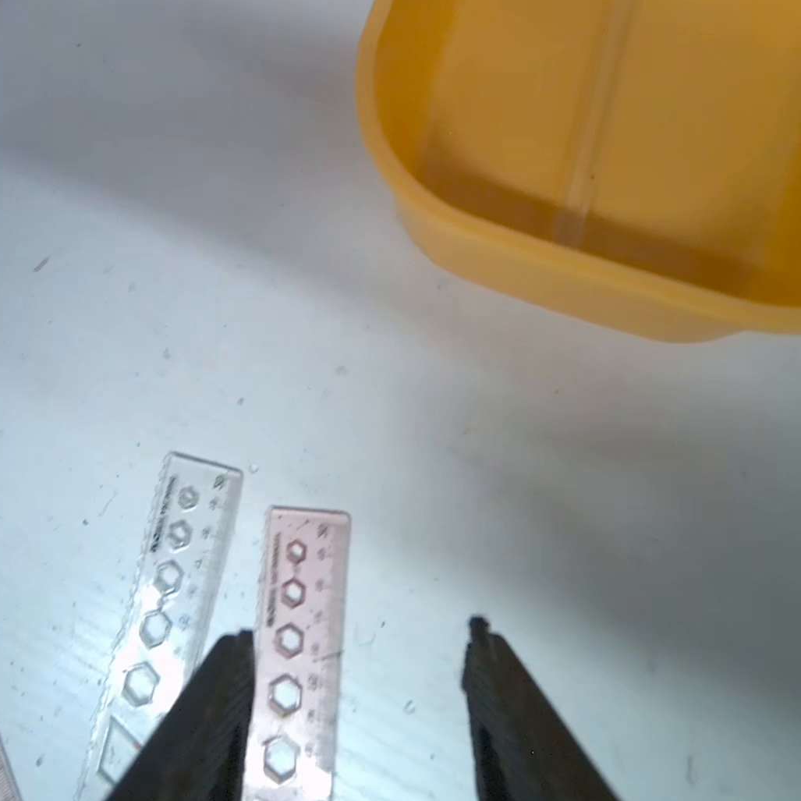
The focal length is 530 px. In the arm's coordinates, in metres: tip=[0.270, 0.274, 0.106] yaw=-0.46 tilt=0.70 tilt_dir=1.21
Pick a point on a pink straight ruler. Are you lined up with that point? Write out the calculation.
Pink straight ruler: pixel (320, 587)
Spot straight below the gripper: (378, 578)
Gap right in the picture ~ -0.021 m
Gap up in the picture ~ -0.004 m
Picture right, in the arm's axes = (cos(yaw), sin(yaw)) = (cos(-0.46), sin(-0.46)) = (0.896, -0.444)
Picture up, in the arm's axes = (-sin(yaw), cos(yaw)) = (0.444, 0.896)
Move = gap right * picture right + gap up * picture up = -0.021 * (0.896, -0.444) + (-0.004) * (0.444, 0.896) = (-0.021, 0.006) m
New position = tip + move = (0.270, 0.274) + (-0.021, 0.006) = (0.249, 0.280) m
Distance to move = sqrt((-0.021)**2 + 0.006**2) = 0.022 m
Lined up (within 0.02 m)? 0.022 >= 0.02, so no
